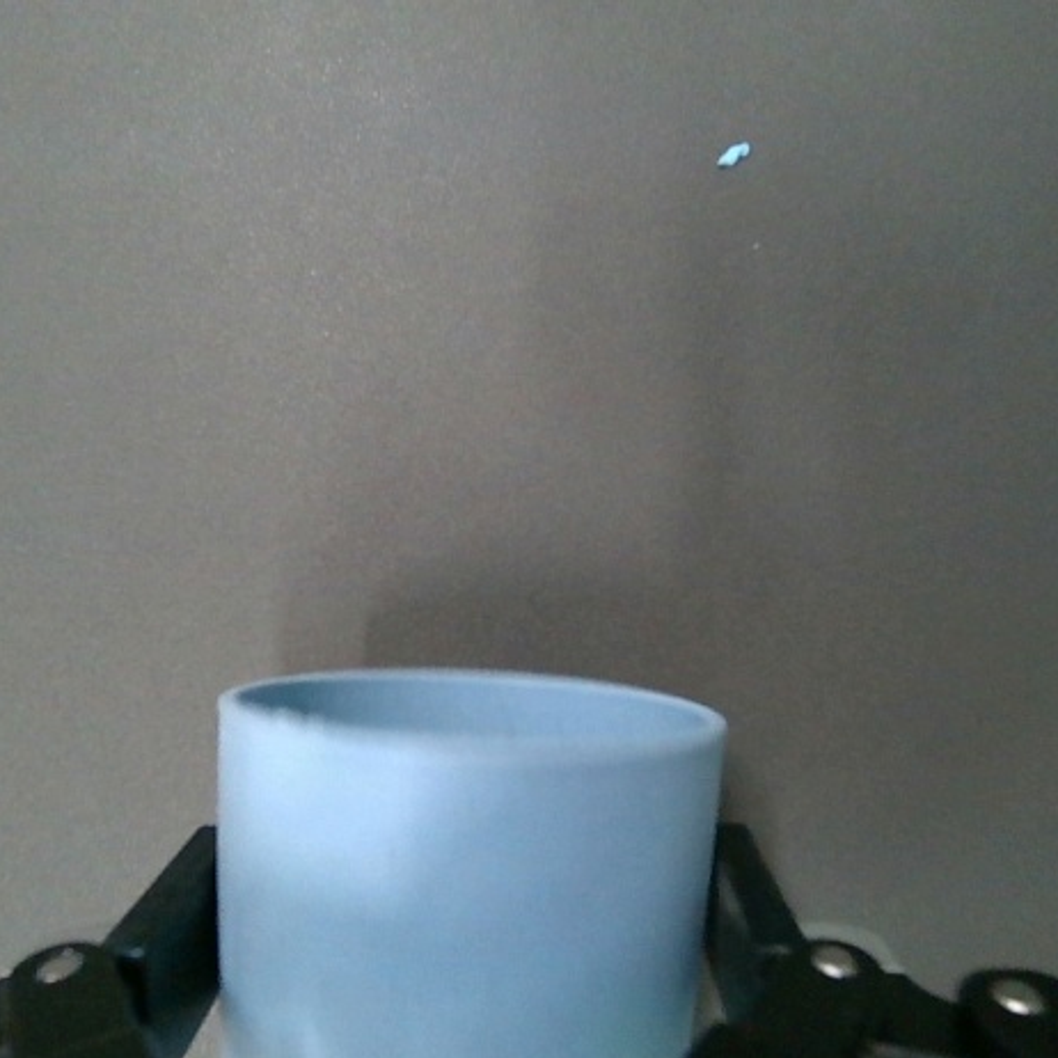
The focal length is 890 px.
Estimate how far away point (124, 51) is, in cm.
20.1
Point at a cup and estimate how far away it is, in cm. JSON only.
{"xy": [466, 857], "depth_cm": 11.1}
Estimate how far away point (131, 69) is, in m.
0.200
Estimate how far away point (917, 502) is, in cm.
18.1
